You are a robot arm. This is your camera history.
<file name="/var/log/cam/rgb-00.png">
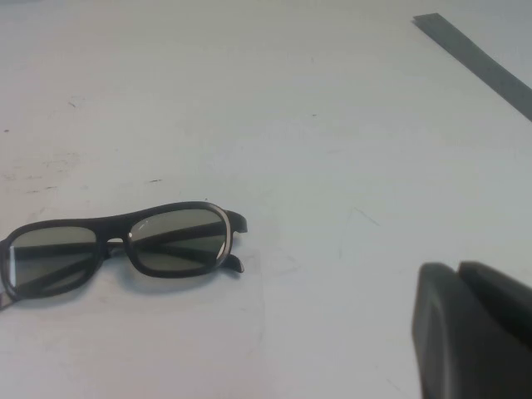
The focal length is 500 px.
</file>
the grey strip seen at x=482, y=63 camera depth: 0.473 meters.
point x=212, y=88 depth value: 0.469 meters.
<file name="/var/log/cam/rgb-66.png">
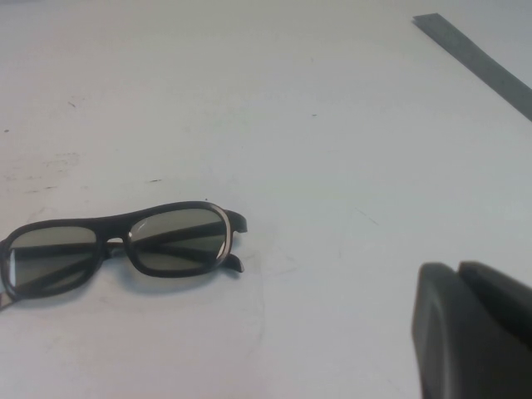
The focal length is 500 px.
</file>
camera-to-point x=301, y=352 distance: 0.255 meters.
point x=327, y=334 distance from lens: 0.262 meters.
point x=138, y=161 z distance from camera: 0.388 meters.
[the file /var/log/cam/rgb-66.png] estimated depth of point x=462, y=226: 0.315 meters.
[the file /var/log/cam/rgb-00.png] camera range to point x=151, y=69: 0.505 meters.
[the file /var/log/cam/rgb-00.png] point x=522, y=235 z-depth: 0.306 meters.
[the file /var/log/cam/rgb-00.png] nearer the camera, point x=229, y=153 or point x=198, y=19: Point x=229, y=153.
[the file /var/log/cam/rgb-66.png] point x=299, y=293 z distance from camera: 0.283 meters.
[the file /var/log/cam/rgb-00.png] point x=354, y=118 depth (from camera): 0.415 meters.
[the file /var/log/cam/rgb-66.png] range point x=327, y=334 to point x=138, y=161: 0.207 meters.
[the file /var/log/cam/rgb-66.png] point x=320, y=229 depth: 0.320 meters.
